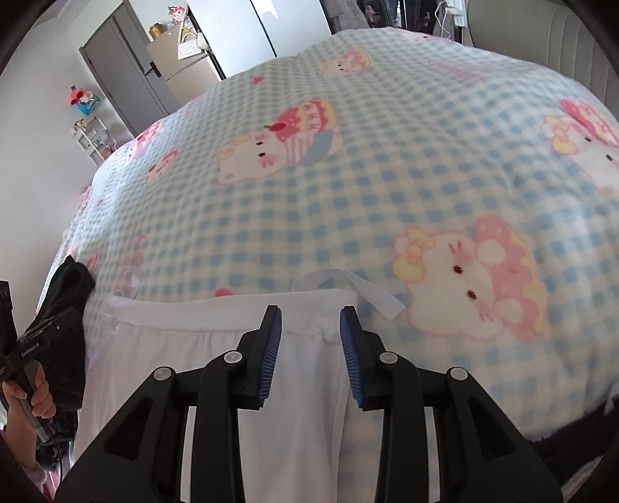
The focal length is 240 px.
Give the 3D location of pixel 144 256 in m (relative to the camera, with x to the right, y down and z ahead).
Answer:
(-0.268, 0.008, 0.324)

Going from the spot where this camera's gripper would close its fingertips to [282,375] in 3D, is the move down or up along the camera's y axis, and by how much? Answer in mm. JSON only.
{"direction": "down", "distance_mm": 56}

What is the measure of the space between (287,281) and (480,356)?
177mm

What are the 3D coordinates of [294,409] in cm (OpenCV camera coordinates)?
(-1.0, 11.3, 14.3)

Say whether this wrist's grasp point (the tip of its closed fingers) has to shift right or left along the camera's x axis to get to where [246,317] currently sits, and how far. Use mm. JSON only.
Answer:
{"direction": "left", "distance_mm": 56}

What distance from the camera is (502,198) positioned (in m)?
0.18

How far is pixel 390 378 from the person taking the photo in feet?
0.22

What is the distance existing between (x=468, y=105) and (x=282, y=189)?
0.31 m

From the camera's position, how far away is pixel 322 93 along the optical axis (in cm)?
41.4

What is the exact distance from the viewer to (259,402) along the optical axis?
0.06 meters

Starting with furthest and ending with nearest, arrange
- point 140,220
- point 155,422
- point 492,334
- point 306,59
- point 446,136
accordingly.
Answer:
point 306,59, point 140,220, point 446,136, point 492,334, point 155,422

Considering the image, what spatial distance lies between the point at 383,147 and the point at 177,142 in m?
0.54

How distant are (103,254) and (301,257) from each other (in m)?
0.49

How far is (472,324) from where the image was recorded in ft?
0.46

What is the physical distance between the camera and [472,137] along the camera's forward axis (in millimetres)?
224

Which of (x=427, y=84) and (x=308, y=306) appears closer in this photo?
(x=308, y=306)

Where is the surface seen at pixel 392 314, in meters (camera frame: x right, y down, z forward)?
(0.064, 0.048, 0.168)

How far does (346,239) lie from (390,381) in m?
0.17

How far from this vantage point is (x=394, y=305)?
0.17m

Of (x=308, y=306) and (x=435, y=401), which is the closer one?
(x=435, y=401)

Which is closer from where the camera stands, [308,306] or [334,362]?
[334,362]

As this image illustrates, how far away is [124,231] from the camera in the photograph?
0.39m

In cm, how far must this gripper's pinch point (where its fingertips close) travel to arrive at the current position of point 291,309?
6.3

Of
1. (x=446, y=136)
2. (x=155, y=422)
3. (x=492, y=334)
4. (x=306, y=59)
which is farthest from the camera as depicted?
(x=306, y=59)

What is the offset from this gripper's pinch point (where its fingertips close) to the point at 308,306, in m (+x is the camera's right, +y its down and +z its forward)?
(0.000, 0.007, 0.058)

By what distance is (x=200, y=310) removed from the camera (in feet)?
0.74

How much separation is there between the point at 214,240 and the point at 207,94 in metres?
0.60
